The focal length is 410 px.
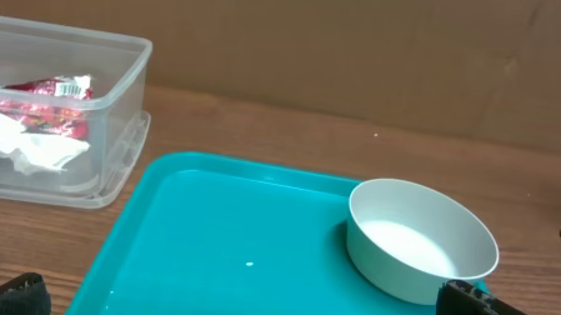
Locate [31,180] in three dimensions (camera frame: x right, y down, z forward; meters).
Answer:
(-0.219, 0.021, 0.339)

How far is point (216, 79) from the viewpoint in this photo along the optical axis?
0.593 metres

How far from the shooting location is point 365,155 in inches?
20.91

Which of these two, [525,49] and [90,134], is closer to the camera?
[90,134]

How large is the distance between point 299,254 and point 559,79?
1.604 feet

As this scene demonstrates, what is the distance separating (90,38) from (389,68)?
394 millimetres

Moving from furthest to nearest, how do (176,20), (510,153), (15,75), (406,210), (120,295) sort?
(510,153) → (176,20) → (15,75) → (406,210) → (120,295)

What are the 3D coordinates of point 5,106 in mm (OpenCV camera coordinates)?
(-214, -39, 296)

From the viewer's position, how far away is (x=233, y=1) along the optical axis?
53.6cm

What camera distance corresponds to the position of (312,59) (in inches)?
22.77

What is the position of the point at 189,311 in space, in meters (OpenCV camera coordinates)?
(-0.063, 0.107, 0.277)

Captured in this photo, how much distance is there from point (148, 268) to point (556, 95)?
0.609 m

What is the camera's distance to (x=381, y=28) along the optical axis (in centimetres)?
55.7

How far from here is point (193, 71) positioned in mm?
587

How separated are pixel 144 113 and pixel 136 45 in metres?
0.088

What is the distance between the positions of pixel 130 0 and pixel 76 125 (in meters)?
0.294

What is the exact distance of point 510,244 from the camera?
16.98 inches

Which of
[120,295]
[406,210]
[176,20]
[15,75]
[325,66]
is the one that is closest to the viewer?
[120,295]

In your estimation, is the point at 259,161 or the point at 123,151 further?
the point at 259,161

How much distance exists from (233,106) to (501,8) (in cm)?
37.7

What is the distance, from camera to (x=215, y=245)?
0.337 meters

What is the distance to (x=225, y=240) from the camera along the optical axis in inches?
13.58
